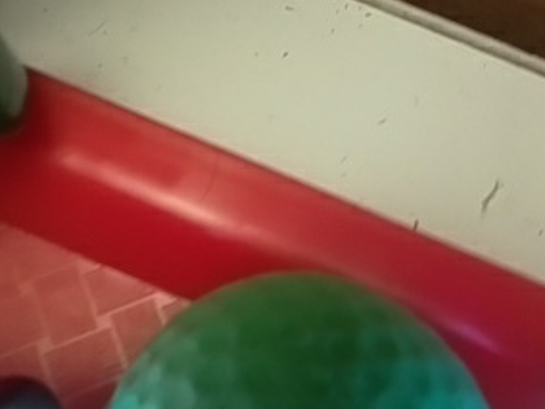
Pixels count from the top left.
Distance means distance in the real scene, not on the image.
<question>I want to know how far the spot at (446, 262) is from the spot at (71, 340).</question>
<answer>Around 5.3 cm.</answer>
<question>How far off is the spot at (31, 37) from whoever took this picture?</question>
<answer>Around 10.0 cm.</answer>
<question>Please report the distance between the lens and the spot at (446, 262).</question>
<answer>Around 8.0 cm.</answer>
